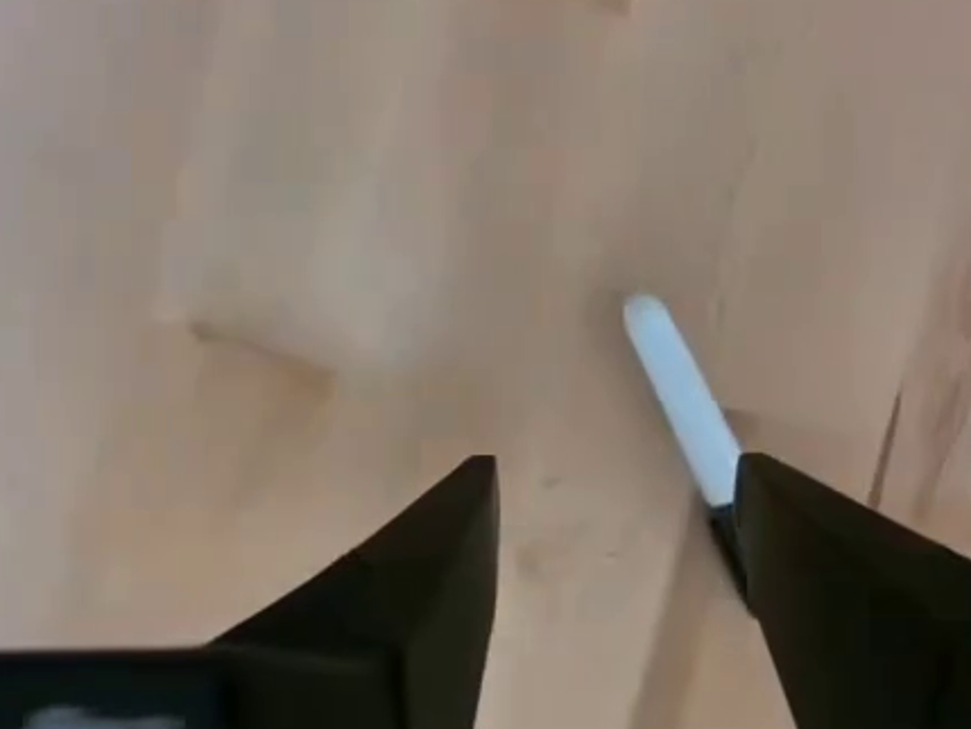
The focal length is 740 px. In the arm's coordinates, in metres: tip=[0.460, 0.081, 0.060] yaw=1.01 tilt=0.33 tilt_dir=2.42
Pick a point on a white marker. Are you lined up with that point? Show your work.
White marker: pixel (680, 383)
Where the gripper would land: (592, 438)
Error right in the image ≈ 0.020 m
Error up in the image ≈ 0.013 m
Image right, in the arm's axes = (cos(yaw), sin(yaw)) = (cos(1.01), sin(1.01)) = (0.532, 0.847)
Image up, in the arm's axes = (-sin(yaw), cos(yaw)) = (-0.847, 0.532)
Move = error right * image right + error up * image up = 0.020 * (0.532, 0.847) + 0.013 * (-0.847, 0.532) = (0.000, 0.024) m
Target = tip + move = (0.460, 0.081) + (0.000, 0.024) = (0.460, 0.105) m
Distance to move = sqrt(0.000^2 + 0.024^2) = 0.024 m
Lined up (within 0.02 m)? 0.024 >= 0.02, so no
